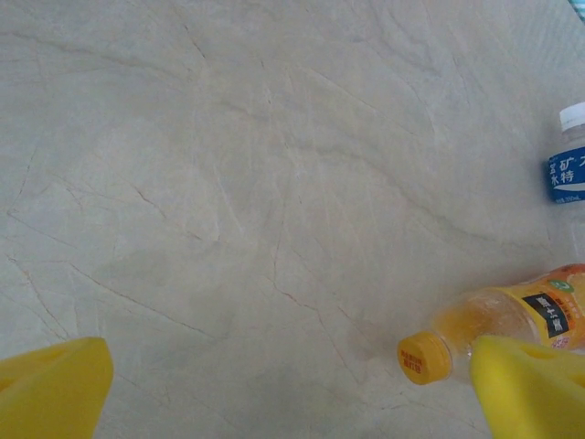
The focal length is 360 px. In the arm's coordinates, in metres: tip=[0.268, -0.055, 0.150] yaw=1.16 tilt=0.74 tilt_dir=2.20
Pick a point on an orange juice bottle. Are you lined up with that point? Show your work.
Orange juice bottle: at (537, 311)
Going straight down, the gripper lands at: (194, 314)
Gap right in the picture ≈ 0.216 m
Gap up in the picture ≈ -0.003 m
Picture right, in the arm's axes = (cos(yaw), sin(yaw)) = (cos(1.16), sin(1.16)) = (0.399, 0.917)
Picture up, in the arm's axes = (-sin(yaw), cos(yaw)) = (-0.917, 0.399)
Move = gap right × picture right + gap up × picture up = 0.216 × (0.399, 0.917) + (-0.003) × (-0.917, 0.399) = (0.089, 0.197) m
New position = tip + move = (0.268, -0.055) + (0.089, 0.197) = (0.357, 0.142) m
Distance to move = √(0.089² + 0.197²) = 0.216 m
Lined up (within 0.02 m)? 0.216 ≥ 0.02, so no
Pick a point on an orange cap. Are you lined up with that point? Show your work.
Orange cap: at (423, 354)
Going straight down, the gripper lands at: (194, 314)
Gap right in the picture ≈ 0.130 m
Gap up in the picture ≈ -0.026 m
Picture right, in the arm's axes = (cos(yaw), sin(yaw)) = (cos(1.16), sin(1.16)) = (0.399, 0.917)
Picture up, in the arm's axes = (-sin(yaw), cos(yaw)) = (-0.917, 0.399)
Move = gap right × picture right + gap up × picture up = 0.130 × (0.399, 0.917) + (-0.026) × (-0.917, 0.399) = (0.076, 0.109) m
New position = tip + move = (0.268, -0.055) + (0.076, 0.109) = (0.344, 0.054) m
Distance to move = √(0.076² + 0.109²) = 0.133 m
Lined up (within 0.02 m)? 0.133 ≥ 0.02, so no
